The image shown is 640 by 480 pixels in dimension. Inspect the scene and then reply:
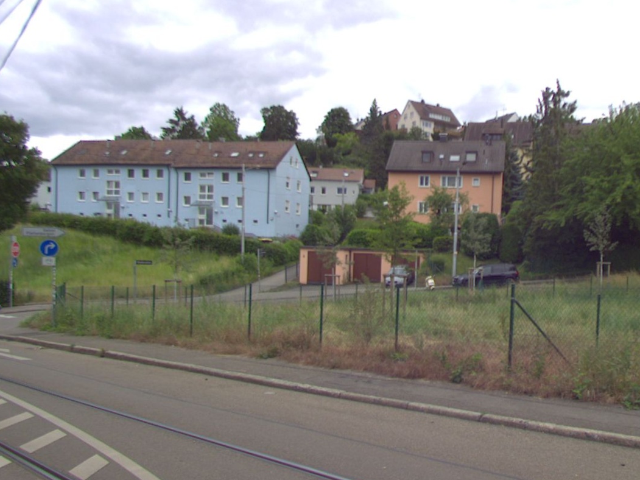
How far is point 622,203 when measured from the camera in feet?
124

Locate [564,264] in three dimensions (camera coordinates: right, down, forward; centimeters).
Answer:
(1843, 175, 4367)

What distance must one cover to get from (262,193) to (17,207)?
961 inches

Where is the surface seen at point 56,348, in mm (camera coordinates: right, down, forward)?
(-7329, 3022, 18445)

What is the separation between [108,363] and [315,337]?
15.3 ft

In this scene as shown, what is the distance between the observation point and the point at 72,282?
156 feet

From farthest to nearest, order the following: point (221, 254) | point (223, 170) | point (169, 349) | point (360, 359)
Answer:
point (223, 170)
point (221, 254)
point (169, 349)
point (360, 359)

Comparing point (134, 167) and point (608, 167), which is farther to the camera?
point (134, 167)

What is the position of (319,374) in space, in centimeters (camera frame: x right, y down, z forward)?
(0, 232, 1084)

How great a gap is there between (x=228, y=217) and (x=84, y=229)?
1471 centimetres

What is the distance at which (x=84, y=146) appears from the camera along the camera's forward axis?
3387 inches

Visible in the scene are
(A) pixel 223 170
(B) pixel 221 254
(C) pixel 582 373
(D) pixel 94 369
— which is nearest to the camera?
(C) pixel 582 373

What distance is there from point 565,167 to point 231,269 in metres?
27.4

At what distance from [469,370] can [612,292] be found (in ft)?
77.8

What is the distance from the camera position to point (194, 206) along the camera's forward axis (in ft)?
243

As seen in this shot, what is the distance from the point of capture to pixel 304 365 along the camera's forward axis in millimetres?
11816

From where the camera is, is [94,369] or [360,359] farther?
[94,369]

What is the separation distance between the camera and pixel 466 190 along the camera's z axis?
64.0 metres

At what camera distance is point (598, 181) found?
3848cm

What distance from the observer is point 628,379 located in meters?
7.53

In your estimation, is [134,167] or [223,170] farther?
[134,167]

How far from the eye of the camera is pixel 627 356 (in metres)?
7.77

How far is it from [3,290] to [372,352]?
112ft
